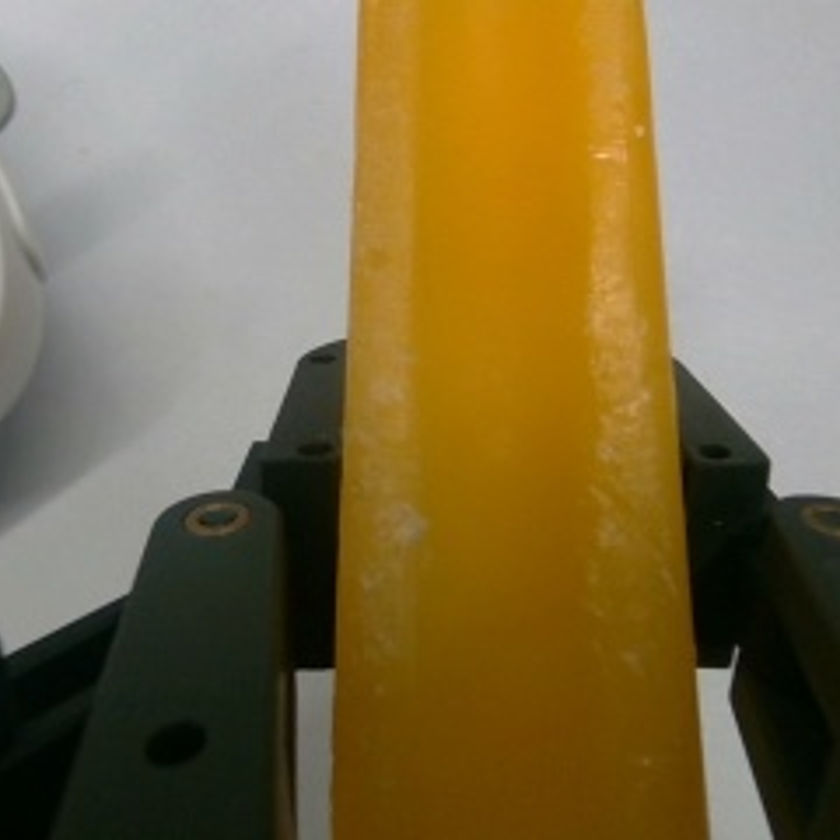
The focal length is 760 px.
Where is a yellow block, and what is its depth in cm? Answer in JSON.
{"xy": [519, 736], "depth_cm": 6.9}
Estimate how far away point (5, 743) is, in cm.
6.1
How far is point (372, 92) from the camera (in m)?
0.09
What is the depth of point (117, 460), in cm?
18.7
